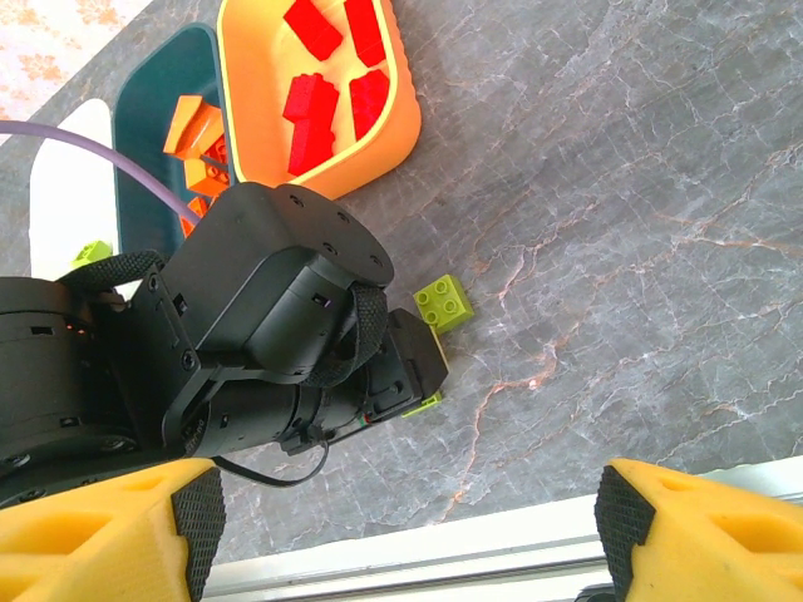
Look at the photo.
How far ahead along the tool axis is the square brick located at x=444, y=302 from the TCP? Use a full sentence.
Along the tool axis, the square brick located at x=444, y=302 sits beyond the tool tip by 24.3 centimetres.
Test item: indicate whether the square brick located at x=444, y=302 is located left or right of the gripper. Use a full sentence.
The square brick located at x=444, y=302 is positioned to the gripper's right.
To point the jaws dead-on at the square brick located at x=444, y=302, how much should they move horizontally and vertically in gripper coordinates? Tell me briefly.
Go 2.7 centimetres right and 8.4 centimetres down.
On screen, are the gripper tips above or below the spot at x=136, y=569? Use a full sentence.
In the image, the gripper tips are above the spot at x=136, y=569.
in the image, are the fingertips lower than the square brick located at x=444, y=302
Yes.
